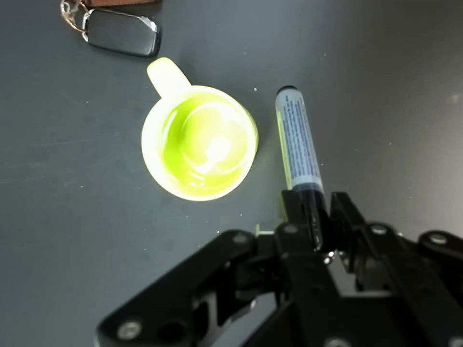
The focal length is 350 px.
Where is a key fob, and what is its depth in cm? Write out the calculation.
Location: (123, 33)
Opposite edges: (82, 25), (160, 39)
Size in the image = √((160 - 82)² + (39 - 25)²) = 79 px
Physical size ≈ 7.5 cm
Distance from the camera = focal length × physical size / size in the image = 350 × 7.5 / 79 = 33.2 cm
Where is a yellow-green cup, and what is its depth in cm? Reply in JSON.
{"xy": [200, 129], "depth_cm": 35.5}
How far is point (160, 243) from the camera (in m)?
0.382
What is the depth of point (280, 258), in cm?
10.7
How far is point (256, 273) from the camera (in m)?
0.120
